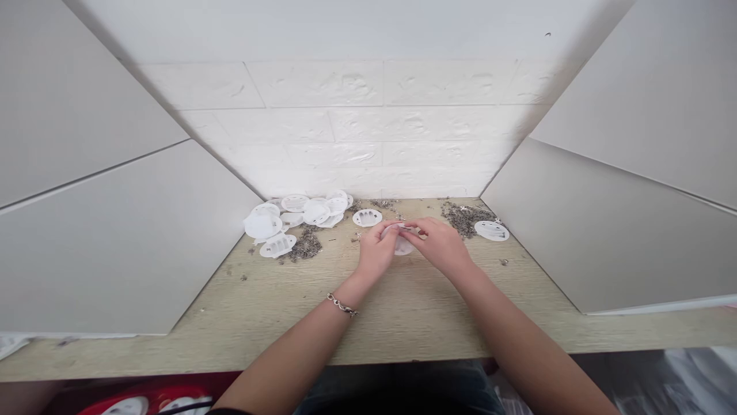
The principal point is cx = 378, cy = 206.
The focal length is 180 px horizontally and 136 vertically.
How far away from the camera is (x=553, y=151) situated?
1.079 feet

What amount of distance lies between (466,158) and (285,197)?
1.515ft

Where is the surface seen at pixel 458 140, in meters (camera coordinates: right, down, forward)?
(0.163, -0.179, 0.369)

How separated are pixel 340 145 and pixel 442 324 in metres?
0.438

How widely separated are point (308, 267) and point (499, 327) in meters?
0.300

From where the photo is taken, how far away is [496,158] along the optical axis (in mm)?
412

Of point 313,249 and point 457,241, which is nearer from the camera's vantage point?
point 457,241

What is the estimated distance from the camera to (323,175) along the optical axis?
0.433 meters

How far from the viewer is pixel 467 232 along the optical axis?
40.3 cm

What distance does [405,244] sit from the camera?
1.024 ft

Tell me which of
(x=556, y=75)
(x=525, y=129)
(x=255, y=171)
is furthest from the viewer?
(x=255, y=171)

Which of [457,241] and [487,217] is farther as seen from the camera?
[487,217]

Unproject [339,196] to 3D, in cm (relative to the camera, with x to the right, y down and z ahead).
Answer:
(-9.9, -3.4, 46.0)

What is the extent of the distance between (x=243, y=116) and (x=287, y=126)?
73mm

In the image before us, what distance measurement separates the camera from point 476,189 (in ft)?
1.624

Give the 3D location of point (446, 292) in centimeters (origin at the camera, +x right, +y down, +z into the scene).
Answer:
(11.1, 18.7, 29.7)

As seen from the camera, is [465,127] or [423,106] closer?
[423,106]

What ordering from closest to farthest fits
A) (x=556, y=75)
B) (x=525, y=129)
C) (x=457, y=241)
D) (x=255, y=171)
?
1. (x=457, y=241)
2. (x=556, y=75)
3. (x=525, y=129)
4. (x=255, y=171)

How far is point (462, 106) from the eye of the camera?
1.037 feet

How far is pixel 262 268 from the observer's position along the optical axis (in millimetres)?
339

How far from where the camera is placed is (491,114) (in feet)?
1.083

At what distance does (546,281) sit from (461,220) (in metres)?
0.198

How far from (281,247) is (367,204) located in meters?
0.239
